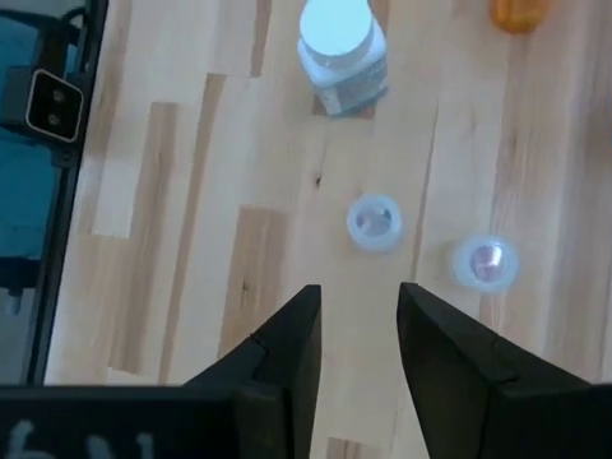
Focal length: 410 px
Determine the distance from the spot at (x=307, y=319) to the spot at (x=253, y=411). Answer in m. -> 0.041 m
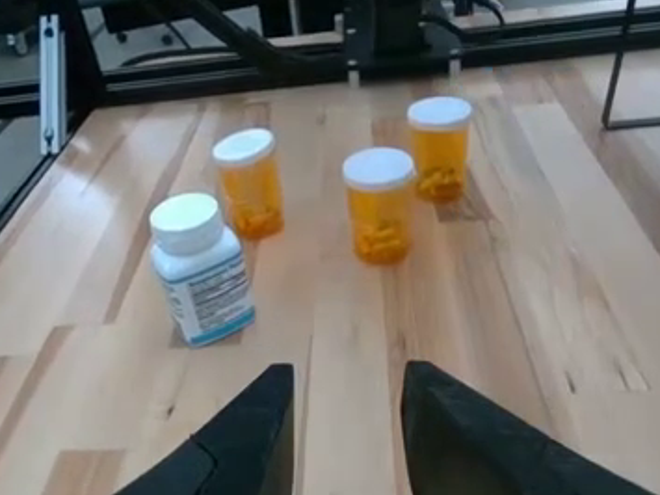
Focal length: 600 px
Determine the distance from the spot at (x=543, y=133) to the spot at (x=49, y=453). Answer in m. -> 0.457 m
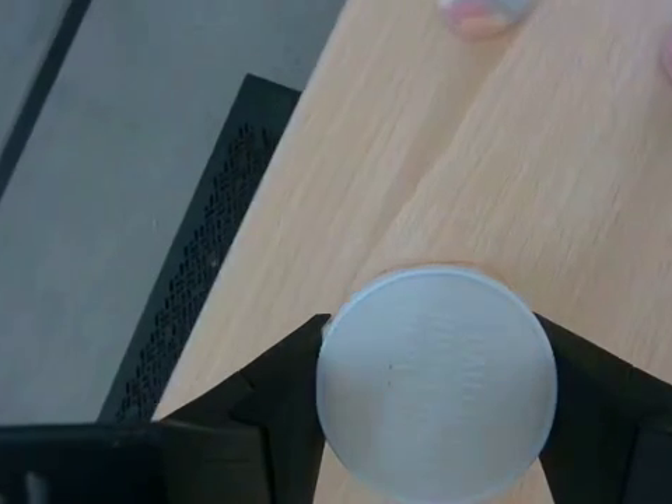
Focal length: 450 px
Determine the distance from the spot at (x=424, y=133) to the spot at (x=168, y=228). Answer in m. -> 0.967 m
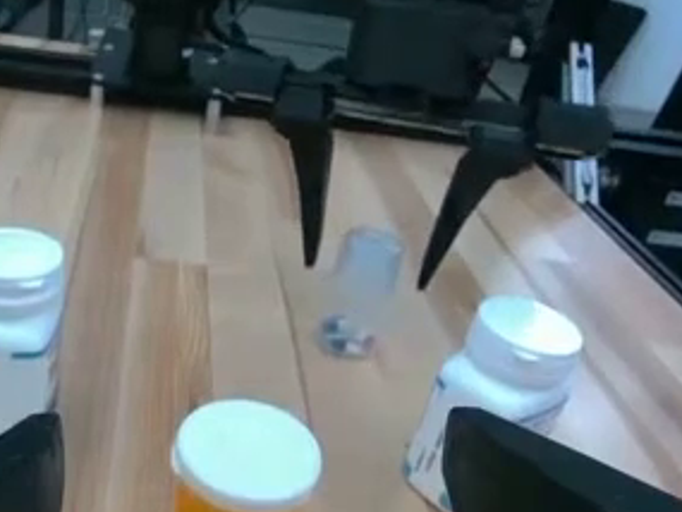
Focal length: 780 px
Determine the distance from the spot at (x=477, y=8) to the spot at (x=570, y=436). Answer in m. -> 0.204 m
